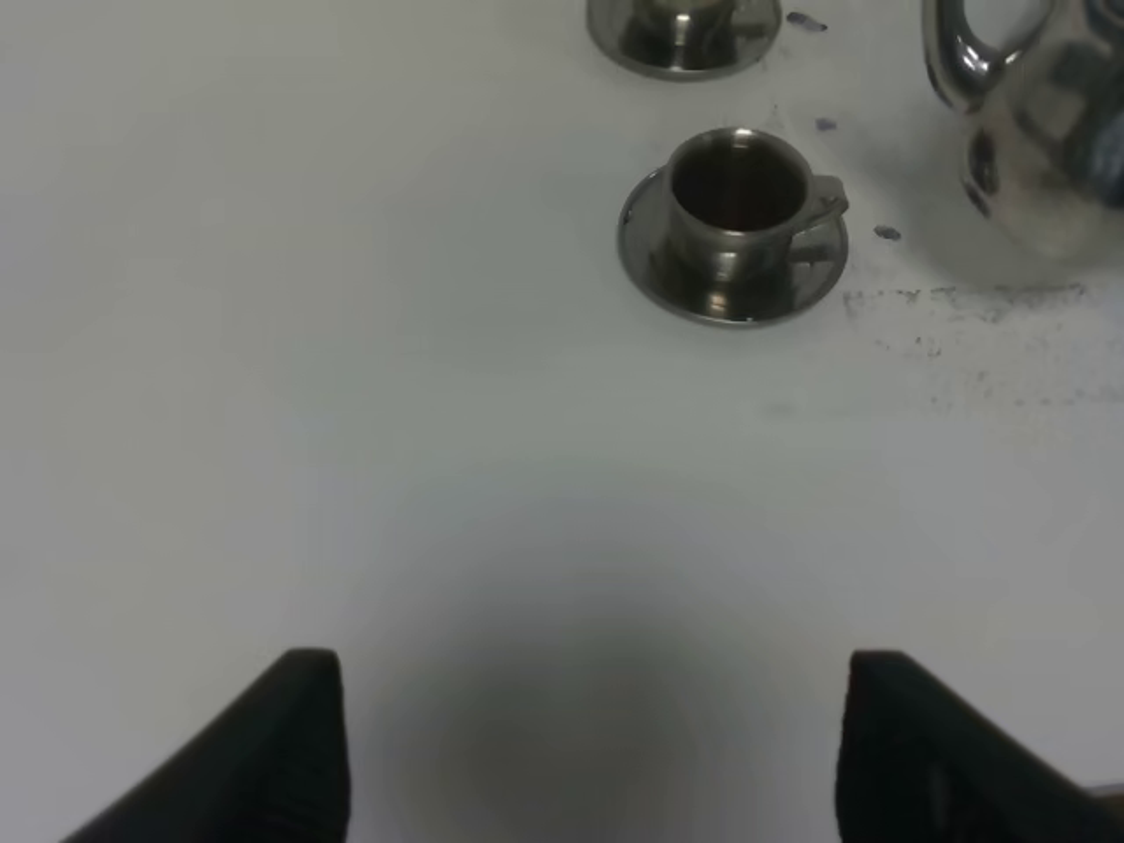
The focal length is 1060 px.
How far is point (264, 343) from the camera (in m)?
0.429
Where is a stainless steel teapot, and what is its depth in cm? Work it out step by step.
Location: (1040, 100)
Edge pixels: (1023, 37), (1023, 243)
Apparent span = 243 - 37 = 206 px
Physical span ≈ 7.0 cm
Distance = focal length * physical span / apparent span = 1060 * 7.0 / 206 = 36.0 cm
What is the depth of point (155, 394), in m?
0.416
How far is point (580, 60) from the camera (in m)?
0.520
